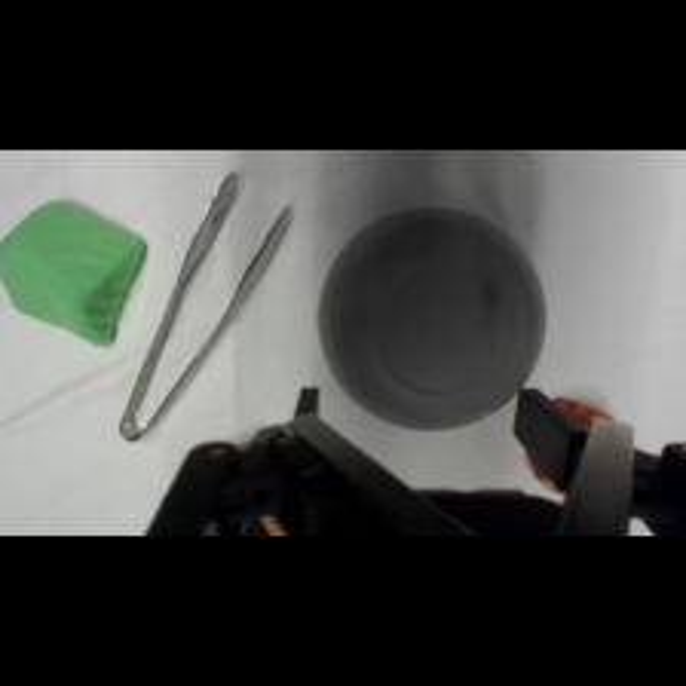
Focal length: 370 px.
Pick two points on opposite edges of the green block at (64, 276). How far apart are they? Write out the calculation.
Real size ≈ 9.2 cm
Endpoints: (45, 319), (93, 213)
Apparent size = √((93 - 45)² + (319 - 213)²) = 116 px
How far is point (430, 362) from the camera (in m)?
0.24
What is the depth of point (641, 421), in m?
0.30
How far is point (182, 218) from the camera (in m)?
0.29
